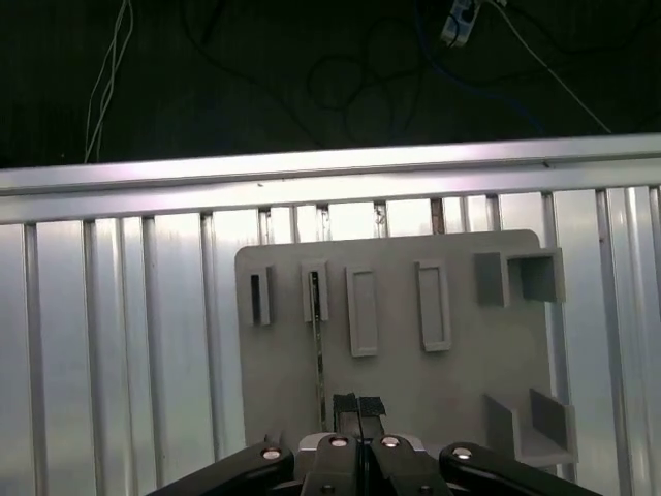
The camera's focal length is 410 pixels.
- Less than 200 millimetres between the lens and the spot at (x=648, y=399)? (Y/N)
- N
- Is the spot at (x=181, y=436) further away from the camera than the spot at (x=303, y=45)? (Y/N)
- N
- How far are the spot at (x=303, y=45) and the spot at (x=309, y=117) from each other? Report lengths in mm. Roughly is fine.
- ~203 millimetres
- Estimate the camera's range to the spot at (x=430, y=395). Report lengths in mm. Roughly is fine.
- ~272 millimetres
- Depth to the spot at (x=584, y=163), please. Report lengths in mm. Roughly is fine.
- ~290 millimetres
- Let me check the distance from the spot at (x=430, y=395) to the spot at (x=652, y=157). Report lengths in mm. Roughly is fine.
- ~233 millimetres
